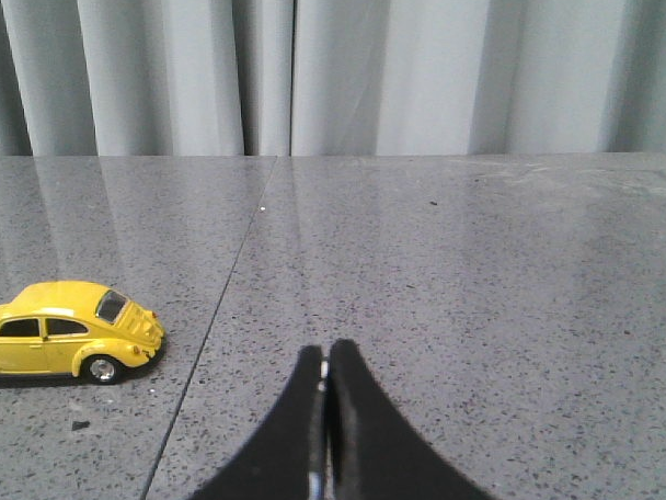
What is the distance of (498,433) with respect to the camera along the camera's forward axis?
0.24 meters

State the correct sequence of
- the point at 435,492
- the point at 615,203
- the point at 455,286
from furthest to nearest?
1. the point at 615,203
2. the point at 455,286
3. the point at 435,492

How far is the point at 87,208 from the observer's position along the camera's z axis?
0.51 metres

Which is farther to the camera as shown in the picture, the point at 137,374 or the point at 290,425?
the point at 137,374

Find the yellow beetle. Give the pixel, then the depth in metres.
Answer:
(66, 331), 0.262 metres

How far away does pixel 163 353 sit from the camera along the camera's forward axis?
0.29 metres

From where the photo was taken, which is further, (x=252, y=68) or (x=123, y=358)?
(x=252, y=68)

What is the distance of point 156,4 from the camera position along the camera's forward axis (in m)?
0.63

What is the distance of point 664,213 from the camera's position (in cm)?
49.0

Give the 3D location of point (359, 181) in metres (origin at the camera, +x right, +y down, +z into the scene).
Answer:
(0.029, -0.074, 0.582)

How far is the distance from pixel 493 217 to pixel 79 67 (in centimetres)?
55.5

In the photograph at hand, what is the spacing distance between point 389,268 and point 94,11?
1.613ft

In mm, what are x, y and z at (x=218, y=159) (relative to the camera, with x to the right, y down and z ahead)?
(-144, -114, 675)

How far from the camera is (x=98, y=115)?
67.5cm

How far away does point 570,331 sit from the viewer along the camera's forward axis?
311 millimetres

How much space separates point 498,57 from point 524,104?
0.07 m

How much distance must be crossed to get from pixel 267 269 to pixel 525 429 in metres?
0.21

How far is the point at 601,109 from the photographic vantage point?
66.7cm
